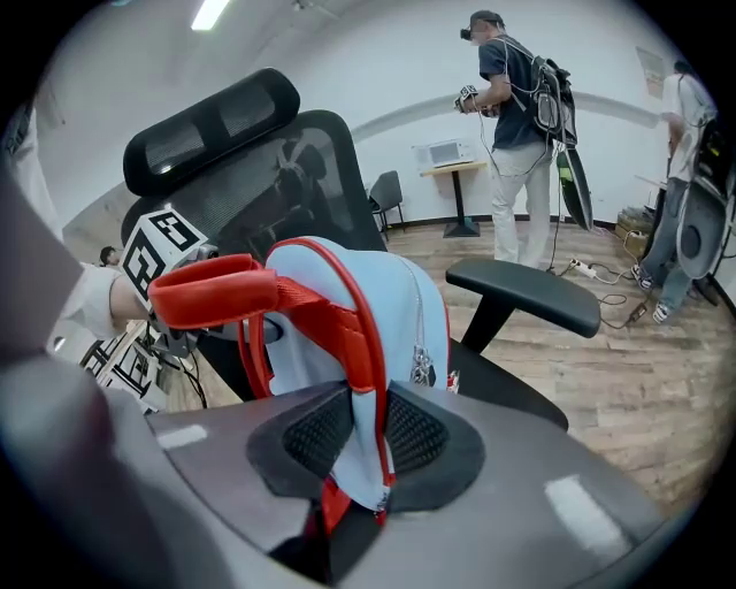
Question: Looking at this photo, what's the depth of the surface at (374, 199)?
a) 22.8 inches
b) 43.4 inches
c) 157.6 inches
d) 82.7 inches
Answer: d

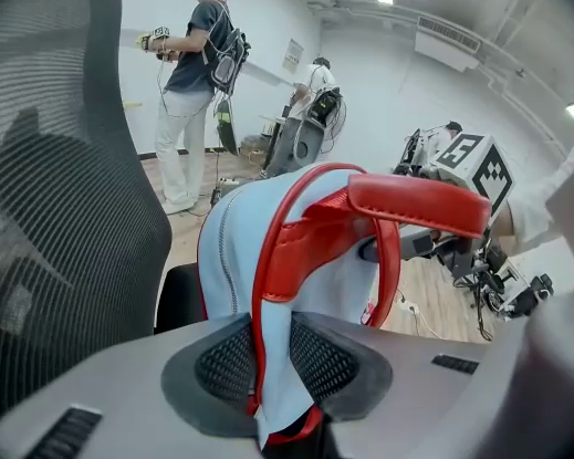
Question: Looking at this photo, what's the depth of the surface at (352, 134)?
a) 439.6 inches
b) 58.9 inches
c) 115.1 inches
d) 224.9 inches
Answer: c

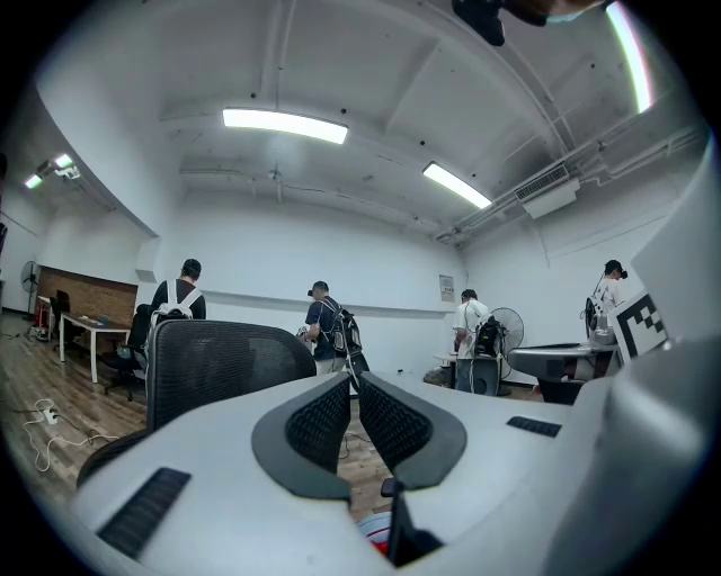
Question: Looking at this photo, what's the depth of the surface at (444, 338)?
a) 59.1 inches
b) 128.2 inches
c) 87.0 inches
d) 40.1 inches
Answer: b

